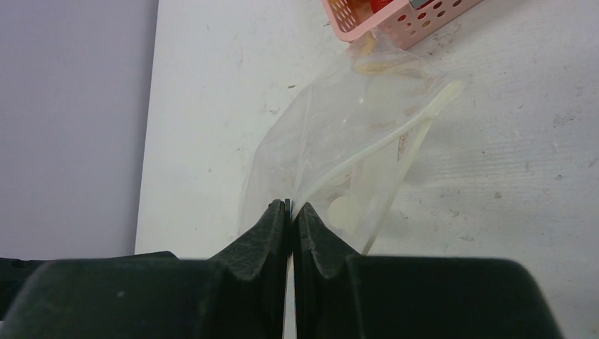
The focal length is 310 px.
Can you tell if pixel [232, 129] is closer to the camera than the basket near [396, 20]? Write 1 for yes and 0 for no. 0
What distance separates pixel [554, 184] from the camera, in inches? It's roughly 9.4in from the lens.
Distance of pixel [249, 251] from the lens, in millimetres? 83mm from the camera.
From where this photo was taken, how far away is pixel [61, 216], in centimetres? About 54.0cm.
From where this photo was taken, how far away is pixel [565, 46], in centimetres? Looks like 24.7cm.
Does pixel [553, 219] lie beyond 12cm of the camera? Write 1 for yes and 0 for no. 1
